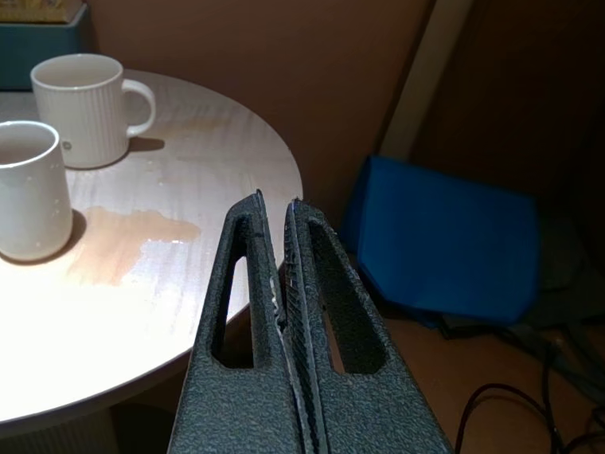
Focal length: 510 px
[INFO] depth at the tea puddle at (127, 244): 45.1 cm
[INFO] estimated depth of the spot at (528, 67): 81.0 cm
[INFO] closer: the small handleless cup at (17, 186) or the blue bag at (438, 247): the small handleless cup
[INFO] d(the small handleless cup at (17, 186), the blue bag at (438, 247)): 63.3 cm
